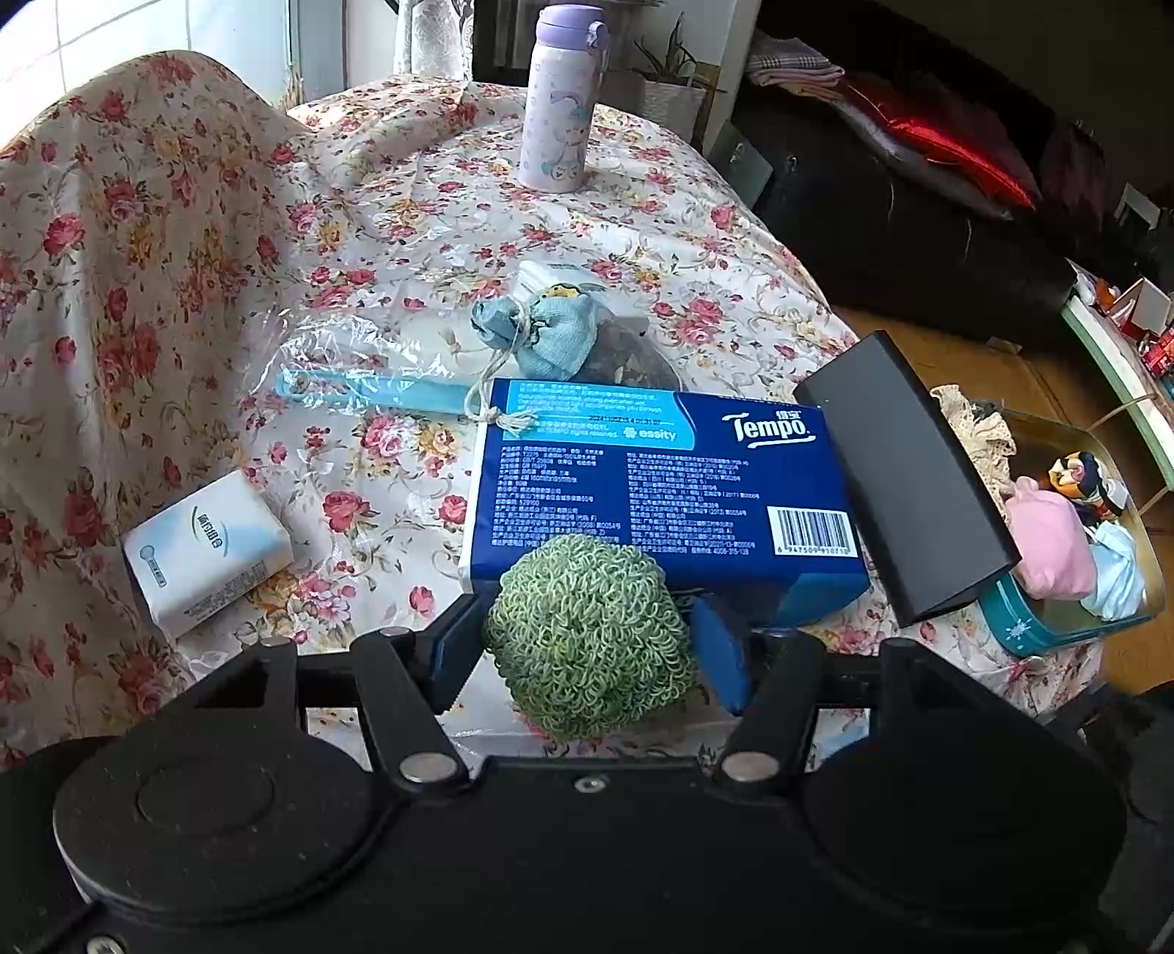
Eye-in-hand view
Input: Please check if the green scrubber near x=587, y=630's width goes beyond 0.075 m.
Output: no
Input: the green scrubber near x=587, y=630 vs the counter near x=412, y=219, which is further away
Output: the counter
